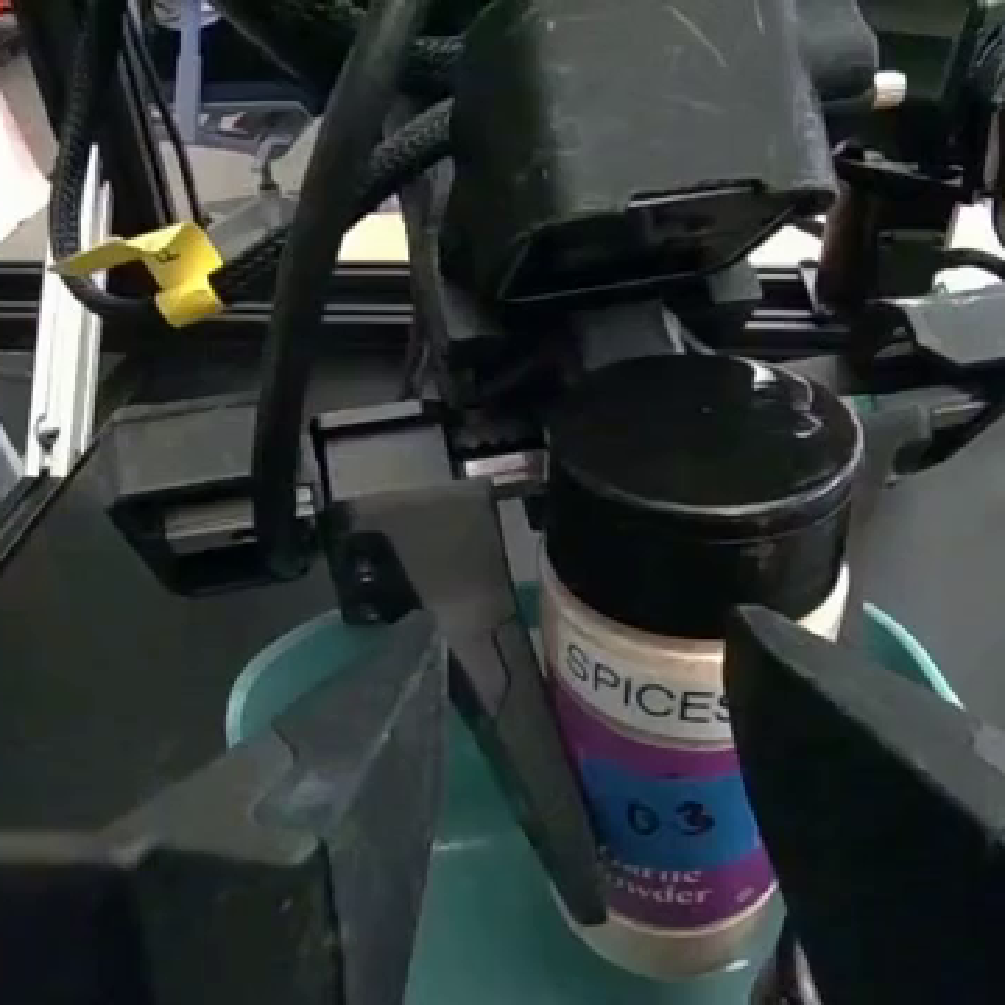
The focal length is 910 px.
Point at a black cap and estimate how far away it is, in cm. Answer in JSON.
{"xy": [702, 442], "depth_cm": 12.8}
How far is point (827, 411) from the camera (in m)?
0.14
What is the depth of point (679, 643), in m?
0.13
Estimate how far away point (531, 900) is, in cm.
23.0
